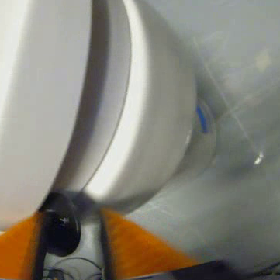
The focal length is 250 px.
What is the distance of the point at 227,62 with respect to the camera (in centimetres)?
42.8

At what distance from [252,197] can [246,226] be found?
56mm

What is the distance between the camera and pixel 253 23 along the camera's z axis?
39.4 centimetres

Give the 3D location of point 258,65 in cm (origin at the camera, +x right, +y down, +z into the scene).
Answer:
(21.4, -13.5, 39.2)

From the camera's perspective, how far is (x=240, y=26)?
410 millimetres

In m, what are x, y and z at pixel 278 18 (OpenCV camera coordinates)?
(0.271, -0.231, 0.363)

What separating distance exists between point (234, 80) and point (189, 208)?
0.876ft

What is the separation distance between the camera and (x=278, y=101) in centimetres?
36.4

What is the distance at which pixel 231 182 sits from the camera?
399 mm

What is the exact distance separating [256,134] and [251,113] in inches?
1.57

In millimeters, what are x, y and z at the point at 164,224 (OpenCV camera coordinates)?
(56, 190, 477)

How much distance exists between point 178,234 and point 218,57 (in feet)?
1.252

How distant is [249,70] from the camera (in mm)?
402

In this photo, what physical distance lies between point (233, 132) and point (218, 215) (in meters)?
0.159

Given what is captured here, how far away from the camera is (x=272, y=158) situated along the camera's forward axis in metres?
0.358

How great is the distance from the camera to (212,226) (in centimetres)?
41.2

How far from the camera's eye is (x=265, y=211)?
1.166 feet
